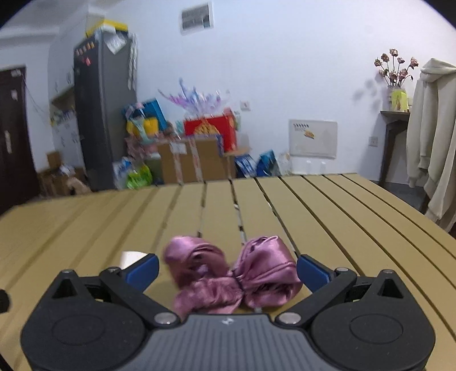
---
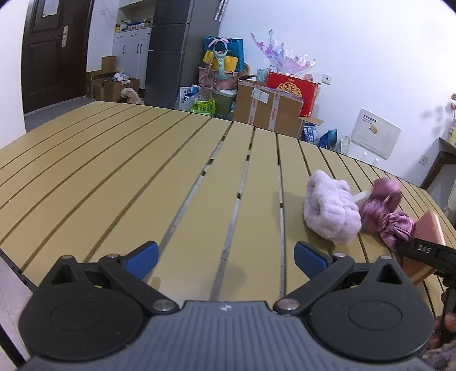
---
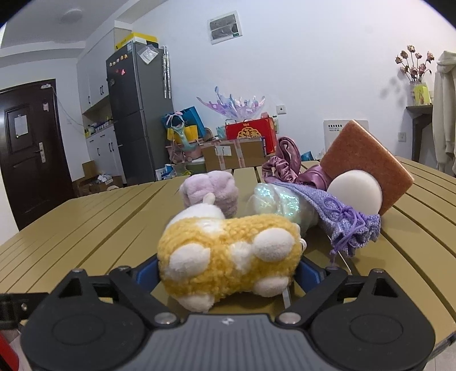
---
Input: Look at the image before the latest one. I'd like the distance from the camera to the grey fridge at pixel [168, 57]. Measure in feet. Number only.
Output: 5.7
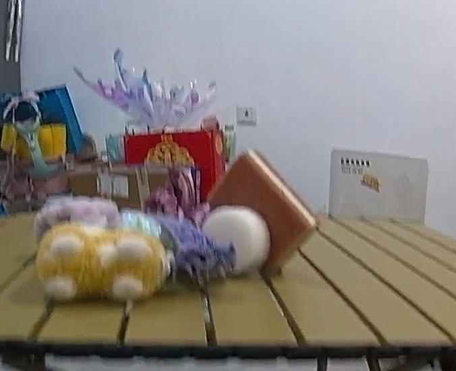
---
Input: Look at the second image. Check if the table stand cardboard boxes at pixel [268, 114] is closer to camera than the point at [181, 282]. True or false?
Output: False.
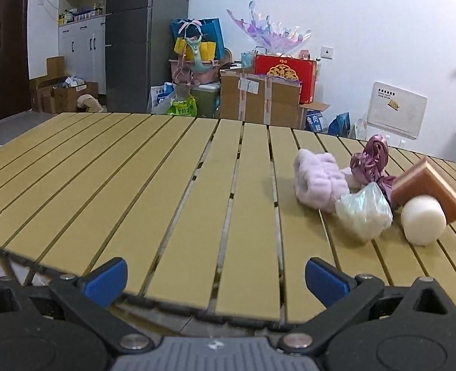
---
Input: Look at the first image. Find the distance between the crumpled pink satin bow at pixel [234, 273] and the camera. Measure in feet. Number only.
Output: 0.5
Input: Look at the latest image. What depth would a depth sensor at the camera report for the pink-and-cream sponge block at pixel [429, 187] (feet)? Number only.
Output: 0.9
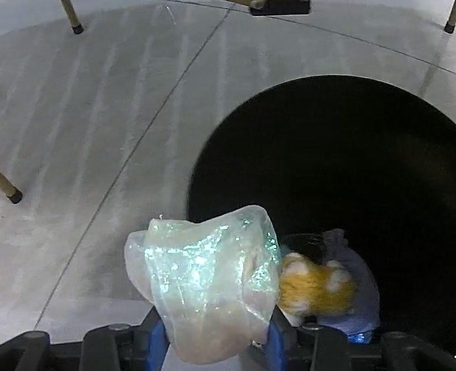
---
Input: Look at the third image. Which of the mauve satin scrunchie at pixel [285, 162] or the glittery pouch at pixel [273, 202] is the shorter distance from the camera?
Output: glittery pouch
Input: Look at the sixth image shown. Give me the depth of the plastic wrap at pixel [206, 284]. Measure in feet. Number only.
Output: 0.4
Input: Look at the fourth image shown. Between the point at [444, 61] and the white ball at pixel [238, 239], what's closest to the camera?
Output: white ball at pixel [238, 239]
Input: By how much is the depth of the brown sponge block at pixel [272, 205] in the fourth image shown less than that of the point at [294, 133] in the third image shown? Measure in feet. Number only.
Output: 4.5
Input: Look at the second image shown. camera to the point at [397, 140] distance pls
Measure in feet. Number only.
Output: 4.8
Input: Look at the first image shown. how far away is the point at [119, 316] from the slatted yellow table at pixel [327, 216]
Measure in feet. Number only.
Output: 1.1
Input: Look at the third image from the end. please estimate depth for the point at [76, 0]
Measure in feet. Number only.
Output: 8.1
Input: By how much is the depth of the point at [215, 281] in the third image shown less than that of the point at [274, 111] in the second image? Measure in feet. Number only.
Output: 4.3
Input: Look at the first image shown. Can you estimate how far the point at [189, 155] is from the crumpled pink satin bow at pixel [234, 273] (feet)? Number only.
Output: 4.5
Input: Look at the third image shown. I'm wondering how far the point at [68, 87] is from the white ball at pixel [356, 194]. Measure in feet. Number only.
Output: 12.9
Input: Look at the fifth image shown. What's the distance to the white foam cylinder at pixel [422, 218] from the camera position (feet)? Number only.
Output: 0.9
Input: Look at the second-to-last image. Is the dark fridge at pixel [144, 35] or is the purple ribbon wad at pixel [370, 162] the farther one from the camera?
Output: dark fridge
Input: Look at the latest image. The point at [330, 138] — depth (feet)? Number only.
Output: 1.1
